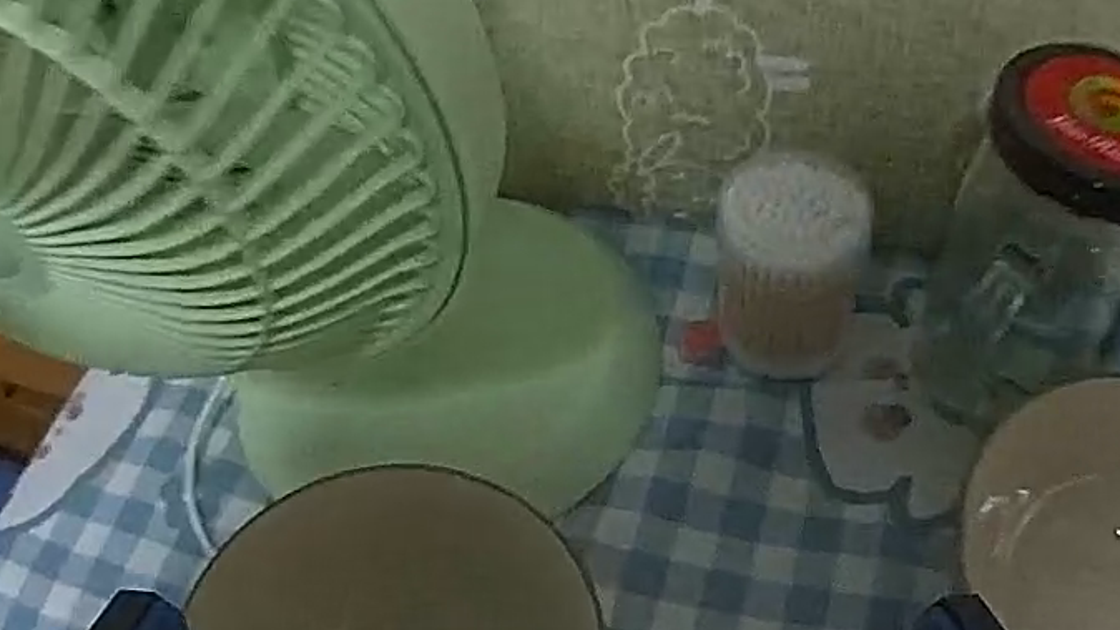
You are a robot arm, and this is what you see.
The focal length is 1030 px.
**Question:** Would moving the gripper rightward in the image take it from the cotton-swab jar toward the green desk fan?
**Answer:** no

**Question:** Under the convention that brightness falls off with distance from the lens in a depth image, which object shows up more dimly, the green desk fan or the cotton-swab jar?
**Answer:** the cotton-swab jar

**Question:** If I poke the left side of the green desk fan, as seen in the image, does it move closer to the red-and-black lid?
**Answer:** yes

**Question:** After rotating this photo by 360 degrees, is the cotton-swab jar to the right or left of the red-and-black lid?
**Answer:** left

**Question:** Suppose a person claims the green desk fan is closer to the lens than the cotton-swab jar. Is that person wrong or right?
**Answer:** right

